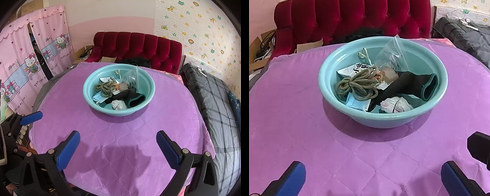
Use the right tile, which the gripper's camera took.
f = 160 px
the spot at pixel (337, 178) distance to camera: 273 millimetres
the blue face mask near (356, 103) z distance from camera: 334 millimetres
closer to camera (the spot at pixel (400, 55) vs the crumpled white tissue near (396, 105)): the crumpled white tissue near (396, 105)
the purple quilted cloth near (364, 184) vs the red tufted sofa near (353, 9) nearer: the purple quilted cloth
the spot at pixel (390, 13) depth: 1146 millimetres
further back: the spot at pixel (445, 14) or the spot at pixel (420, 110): the spot at pixel (445, 14)
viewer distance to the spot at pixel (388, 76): 356 millimetres
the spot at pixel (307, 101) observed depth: 405 millimetres
